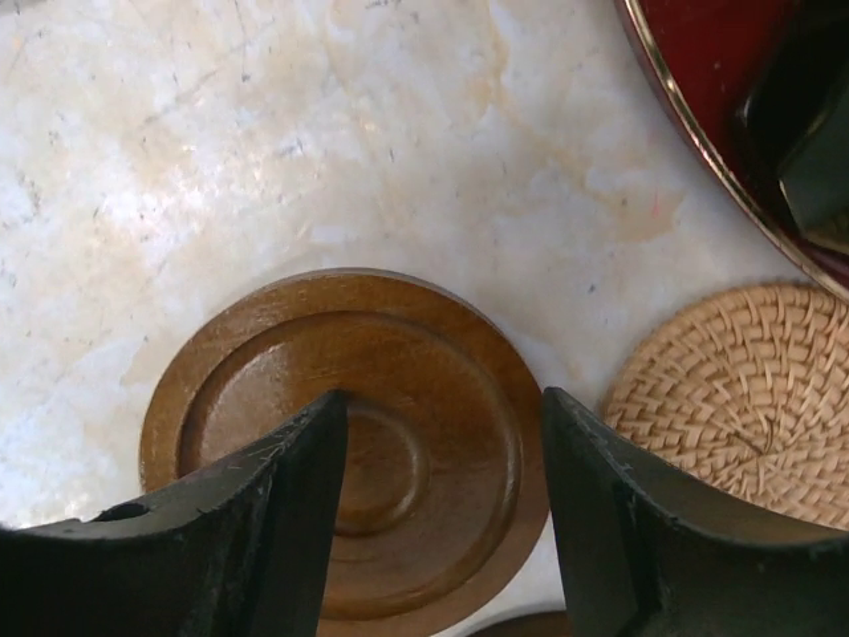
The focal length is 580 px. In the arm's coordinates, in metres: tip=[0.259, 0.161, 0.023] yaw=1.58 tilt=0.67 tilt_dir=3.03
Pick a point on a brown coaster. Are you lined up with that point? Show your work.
Brown coaster: at (365, 332)
Spot straight below the gripper: (441, 397)
Offset right in the image ≈ -0.020 m
Offset up in the image ≈ 0.018 m
Image right, in the arm's axes = (cos(yaw), sin(yaw)) = (cos(1.58), sin(1.58)) = (-0.009, 1.000)
Image up, in the arm's axes = (-sin(yaw), cos(yaw)) = (-1.000, -0.009)
Move = offset right × image right + offset up × image up = -0.020 × (-0.009, 1.000) + 0.018 × (-1.000, -0.009) = (-0.018, -0.020) m
Goal = tip + move = (0.259, 0.161) + (-0.018, -0.020) = (0.241, 0.141) m
Distance to move = √((-0.018)² + (-0.020)²) = 0.027 m
Lined up (within 0.02 m)? 0.027 ≥ 0.02, so no
